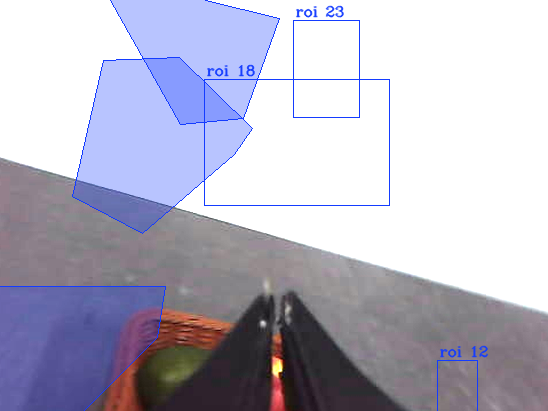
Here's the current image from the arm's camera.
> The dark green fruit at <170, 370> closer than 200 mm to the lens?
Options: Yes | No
No
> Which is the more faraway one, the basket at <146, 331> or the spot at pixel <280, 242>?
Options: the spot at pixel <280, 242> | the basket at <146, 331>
the spot at pixel <280, 242>
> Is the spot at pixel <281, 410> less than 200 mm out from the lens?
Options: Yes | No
No
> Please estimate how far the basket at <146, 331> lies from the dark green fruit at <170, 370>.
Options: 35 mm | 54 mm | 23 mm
54 mm
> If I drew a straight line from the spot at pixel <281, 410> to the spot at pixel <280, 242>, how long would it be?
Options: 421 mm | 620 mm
421 mm
